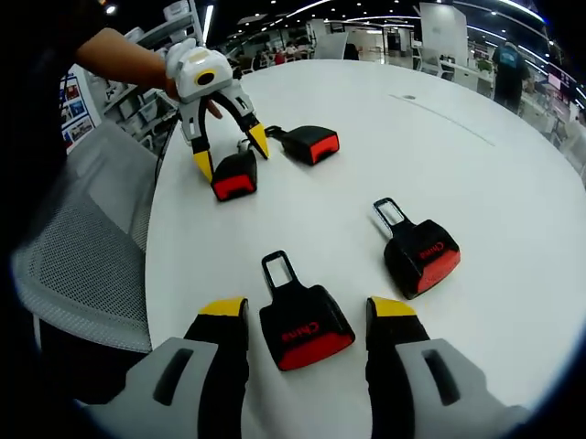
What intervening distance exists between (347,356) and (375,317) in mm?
47

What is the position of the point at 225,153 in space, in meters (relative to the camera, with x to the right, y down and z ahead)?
(-0.128, -0.107, 0.308)

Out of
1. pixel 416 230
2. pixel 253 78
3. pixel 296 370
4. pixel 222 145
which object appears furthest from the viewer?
pixel 253 78

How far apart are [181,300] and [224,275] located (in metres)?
0.05

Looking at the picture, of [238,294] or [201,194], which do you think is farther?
[201,194]

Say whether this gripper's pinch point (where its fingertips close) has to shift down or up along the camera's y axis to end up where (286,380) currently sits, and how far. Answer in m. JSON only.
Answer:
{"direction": "down", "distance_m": 0.047}

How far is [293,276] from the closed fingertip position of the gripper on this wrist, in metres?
0.02

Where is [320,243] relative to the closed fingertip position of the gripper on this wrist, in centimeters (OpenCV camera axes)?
(1.3, -3.8, 3.4)

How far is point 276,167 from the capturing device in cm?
24.5

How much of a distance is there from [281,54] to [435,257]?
5356mm

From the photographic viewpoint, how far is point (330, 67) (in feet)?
2.80

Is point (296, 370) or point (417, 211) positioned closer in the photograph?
point (296, 370)

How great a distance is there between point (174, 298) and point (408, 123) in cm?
41.8

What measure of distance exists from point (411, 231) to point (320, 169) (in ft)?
0.44

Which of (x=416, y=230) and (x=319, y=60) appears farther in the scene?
(x=319, y=60)

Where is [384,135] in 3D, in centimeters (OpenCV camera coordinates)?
(12.8, -12.0, 25.8)

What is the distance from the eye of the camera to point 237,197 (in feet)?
0.72

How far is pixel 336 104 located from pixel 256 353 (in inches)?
17.66

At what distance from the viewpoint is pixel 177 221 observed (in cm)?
21.5

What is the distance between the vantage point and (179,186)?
0.897 feet

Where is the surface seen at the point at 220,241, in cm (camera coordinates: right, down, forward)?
(-7.9, 2.7, 18.0)

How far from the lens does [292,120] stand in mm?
348

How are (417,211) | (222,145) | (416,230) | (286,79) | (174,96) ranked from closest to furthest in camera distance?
(416,230) → (417,211) → (174,96) → (222,145) → (286,79)

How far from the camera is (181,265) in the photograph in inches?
6.64

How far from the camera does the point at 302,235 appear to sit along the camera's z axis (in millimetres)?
168

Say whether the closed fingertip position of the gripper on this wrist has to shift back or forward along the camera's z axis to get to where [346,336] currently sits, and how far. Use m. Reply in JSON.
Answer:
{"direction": "back", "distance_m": 0.037}

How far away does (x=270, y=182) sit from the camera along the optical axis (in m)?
0.23
